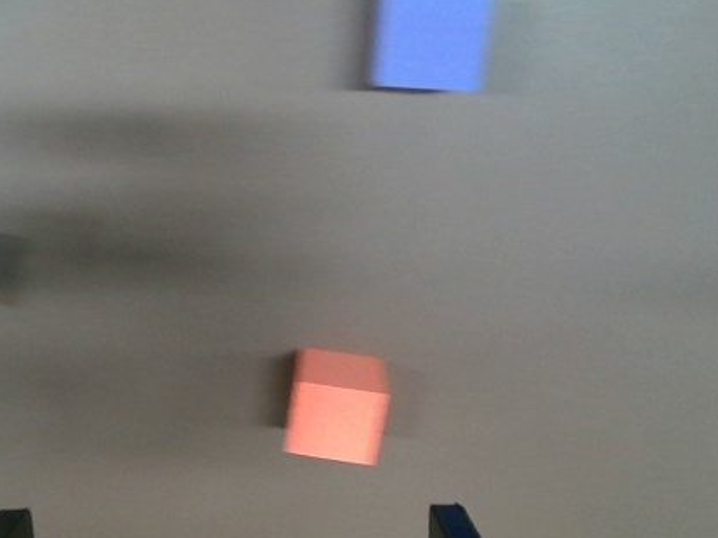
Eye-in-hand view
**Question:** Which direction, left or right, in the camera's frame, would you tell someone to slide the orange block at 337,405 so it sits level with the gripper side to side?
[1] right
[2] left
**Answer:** 2

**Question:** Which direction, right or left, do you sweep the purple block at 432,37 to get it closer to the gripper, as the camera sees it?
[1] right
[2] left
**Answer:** 2

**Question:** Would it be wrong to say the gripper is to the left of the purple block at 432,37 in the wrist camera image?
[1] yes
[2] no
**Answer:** 2

